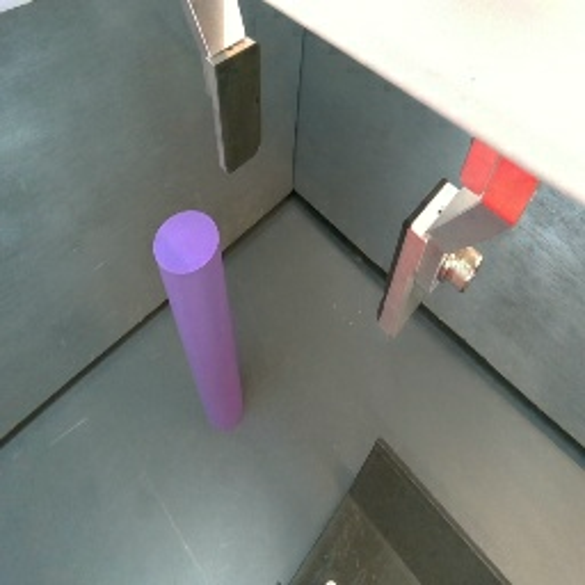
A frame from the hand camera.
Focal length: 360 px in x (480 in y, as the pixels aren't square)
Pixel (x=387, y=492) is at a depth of 24.4 cm.
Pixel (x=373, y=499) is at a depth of 24.9 cm.
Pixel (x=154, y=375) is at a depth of 31.0 cm.
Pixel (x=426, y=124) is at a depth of 33.4 cm.
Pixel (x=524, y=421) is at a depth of 29.2 cm.
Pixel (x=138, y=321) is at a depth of 32.4 cm.
